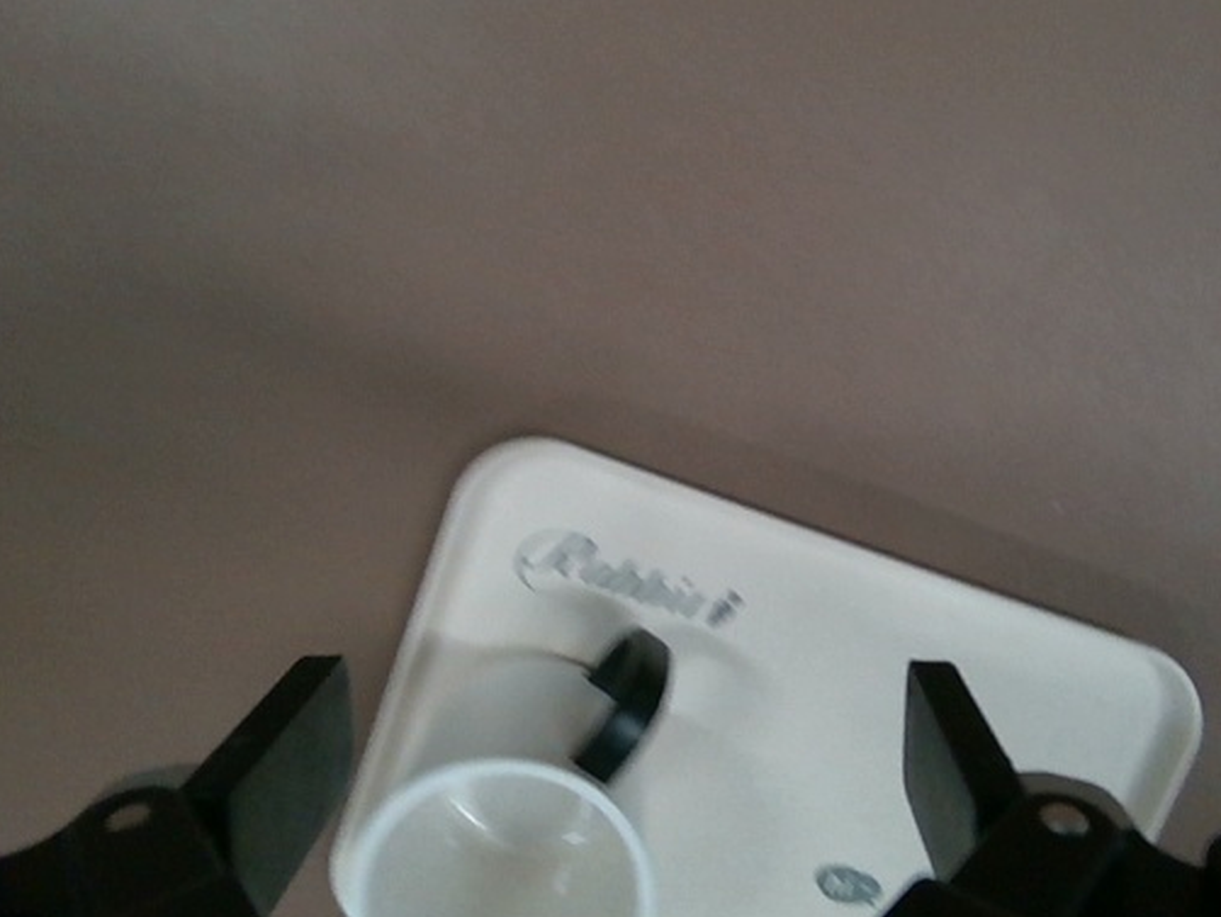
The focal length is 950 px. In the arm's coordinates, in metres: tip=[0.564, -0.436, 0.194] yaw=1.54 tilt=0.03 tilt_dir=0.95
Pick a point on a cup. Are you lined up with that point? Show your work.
Cup: at (509, 833)
Spot straight below the gripper: (645, 461)
Gap right in the image ≈ -0.058 m
Gap up in the image ≈ -0.153 m
Image right, in the arm's axes = (cos(yaw), sin(yaw)) = (cos(1.54), sin(1.54)) = (0.031, 1.000)
Image up, in the arm's axes = (-sin(yaw), cos(yaw)) = (-1.000, 0.031)
Move = gap right × image right + gap up × image up = -0.058 × (0.031, 1.000) + (-0.153) × (-1.000, 0.031) = (0.151, -0.063) m
New position = tip + move = (0.564, -0.436) + (0.151, -0.063) = (0.715, -0.499) m
Distance to move = √(0.151² + (-0.063)²) = 0.164 m
Lined up (within 0.02 m)? 0.164 ≥ 0.02, so no
